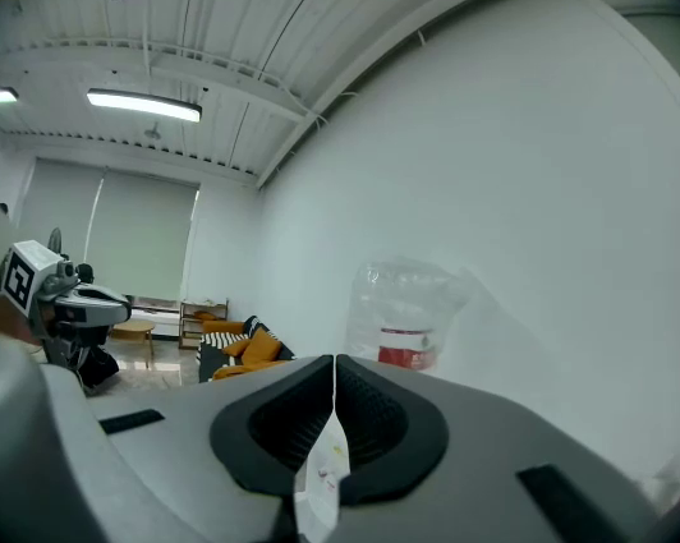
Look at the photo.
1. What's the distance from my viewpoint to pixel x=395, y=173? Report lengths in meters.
0.805
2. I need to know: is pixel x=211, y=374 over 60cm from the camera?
yes
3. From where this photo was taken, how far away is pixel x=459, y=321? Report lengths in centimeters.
52.6
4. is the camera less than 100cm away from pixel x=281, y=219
no
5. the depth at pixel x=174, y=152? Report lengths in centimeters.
207.6
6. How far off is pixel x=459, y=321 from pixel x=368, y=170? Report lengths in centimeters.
84.6
